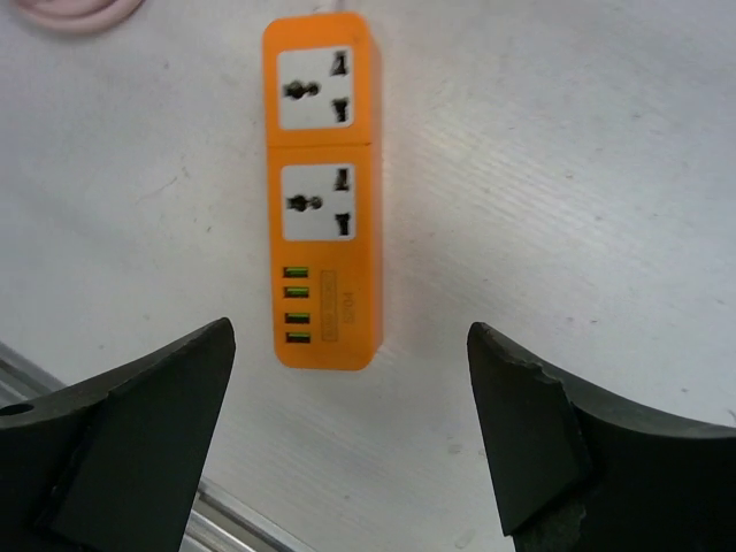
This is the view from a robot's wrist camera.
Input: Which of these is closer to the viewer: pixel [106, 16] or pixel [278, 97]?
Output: pixel [278, 97]
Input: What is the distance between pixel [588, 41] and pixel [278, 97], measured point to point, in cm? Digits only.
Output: 14.3
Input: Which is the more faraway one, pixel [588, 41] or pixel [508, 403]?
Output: pixel [588, 41]
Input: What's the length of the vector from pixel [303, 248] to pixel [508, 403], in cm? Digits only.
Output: 12.7
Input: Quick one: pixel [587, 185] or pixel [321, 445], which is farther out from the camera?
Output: pixel [321, 445]
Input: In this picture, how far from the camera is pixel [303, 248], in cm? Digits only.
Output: 20.8
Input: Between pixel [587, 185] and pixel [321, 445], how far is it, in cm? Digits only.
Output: 19.3
